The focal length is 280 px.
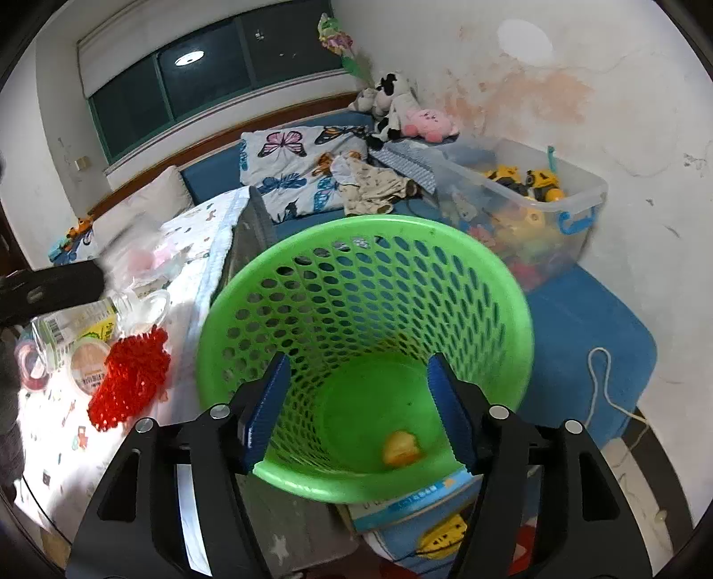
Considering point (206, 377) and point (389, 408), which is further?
point (389, 408)

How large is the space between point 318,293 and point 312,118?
127.0cm

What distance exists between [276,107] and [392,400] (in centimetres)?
195.6

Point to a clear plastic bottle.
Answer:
(74,325)

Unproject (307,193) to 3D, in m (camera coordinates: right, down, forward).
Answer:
(-0.208, -0.377, 1.055)

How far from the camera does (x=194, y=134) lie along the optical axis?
4.800 feet

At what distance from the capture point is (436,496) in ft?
0.87

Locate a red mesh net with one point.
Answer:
[129,383]

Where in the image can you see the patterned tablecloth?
(67, 446)

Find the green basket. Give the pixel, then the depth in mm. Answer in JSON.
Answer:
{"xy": [312, 276], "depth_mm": 317}

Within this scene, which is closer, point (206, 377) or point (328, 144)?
point (206, 377)

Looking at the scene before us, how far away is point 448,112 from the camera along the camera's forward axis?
90.1 centimetres

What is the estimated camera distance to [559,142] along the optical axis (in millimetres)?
504

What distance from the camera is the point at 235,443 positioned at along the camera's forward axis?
63 mm

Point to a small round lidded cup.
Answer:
(89,372)

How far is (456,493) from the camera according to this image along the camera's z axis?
26.5 cm

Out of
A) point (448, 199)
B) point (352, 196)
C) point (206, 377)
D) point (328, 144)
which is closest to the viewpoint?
point (206, 377)

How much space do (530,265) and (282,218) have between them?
35.91 inches

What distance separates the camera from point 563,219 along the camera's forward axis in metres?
0.40

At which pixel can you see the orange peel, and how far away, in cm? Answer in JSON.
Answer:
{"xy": [400, 448], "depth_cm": 30.6}

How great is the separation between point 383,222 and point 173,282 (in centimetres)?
28.7

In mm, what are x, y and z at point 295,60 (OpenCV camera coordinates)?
(-468, -1672, 1469)

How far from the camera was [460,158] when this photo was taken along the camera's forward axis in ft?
2.35
